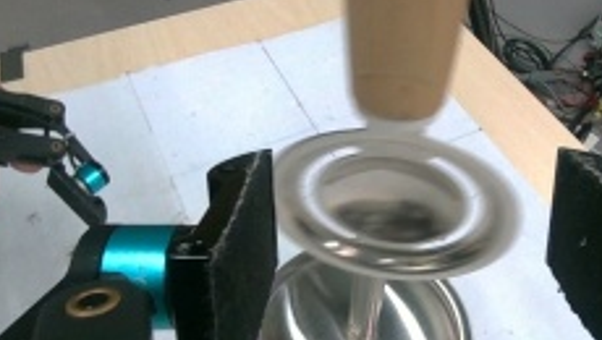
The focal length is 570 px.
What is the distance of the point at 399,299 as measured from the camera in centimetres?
37.9

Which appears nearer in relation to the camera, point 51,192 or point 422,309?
point 422,309

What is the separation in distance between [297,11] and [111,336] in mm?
592

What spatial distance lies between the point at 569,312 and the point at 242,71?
346 mm

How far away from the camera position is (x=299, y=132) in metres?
0.490

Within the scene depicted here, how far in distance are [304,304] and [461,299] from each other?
108mm

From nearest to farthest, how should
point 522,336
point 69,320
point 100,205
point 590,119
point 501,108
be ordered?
point 69,320
point 100,205
point 522,336
point 501,108
point 590,119

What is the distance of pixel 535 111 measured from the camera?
52.1 centimetres

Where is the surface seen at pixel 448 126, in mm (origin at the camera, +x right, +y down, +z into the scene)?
(130, -38, 490)

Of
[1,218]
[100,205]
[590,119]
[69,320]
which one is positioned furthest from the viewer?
[590,119]

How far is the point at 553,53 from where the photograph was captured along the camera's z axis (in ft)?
5.149

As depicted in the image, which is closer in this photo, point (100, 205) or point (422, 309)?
point (100, 205)

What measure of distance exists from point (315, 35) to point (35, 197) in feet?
0.960

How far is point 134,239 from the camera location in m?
0.080

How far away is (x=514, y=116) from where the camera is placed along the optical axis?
0.516m

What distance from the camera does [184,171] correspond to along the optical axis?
465mm

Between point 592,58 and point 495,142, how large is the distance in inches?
48.12

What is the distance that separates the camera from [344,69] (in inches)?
21.24

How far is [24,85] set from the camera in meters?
0.557

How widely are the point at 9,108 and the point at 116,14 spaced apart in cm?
149.7

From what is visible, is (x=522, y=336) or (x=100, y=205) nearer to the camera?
(x=100, y=205)

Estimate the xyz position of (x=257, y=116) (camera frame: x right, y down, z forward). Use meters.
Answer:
(-0.036, -0.047, 0.501)

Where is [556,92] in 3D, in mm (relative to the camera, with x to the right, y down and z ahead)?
(683, -206, 1461)
